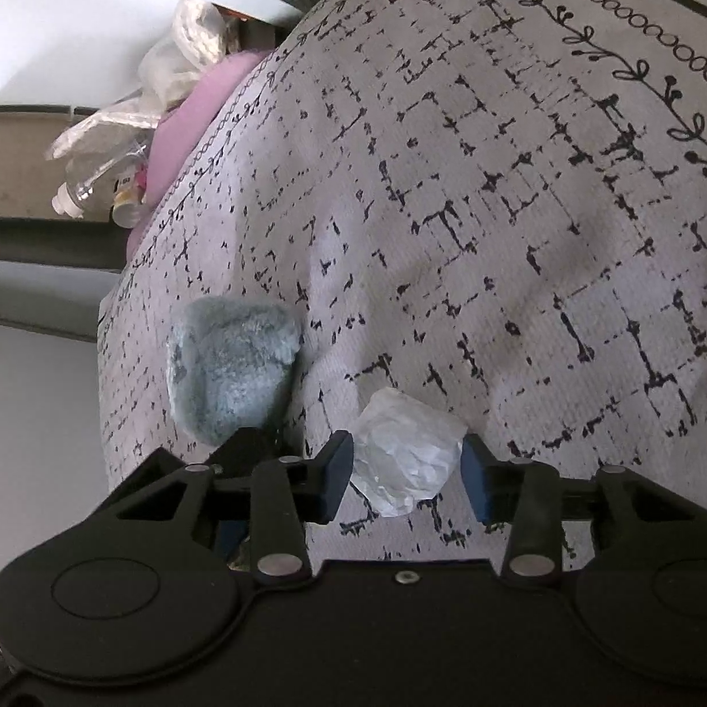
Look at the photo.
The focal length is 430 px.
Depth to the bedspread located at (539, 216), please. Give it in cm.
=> 15.8
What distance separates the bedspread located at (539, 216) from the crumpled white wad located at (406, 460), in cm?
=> 10.4
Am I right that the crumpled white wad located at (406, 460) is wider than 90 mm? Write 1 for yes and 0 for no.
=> 0
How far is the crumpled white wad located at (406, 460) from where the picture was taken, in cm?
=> 14.0
